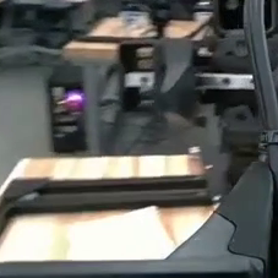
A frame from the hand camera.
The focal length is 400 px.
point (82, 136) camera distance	2.6 m
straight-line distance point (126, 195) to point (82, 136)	1.9 m
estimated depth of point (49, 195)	0.7 m
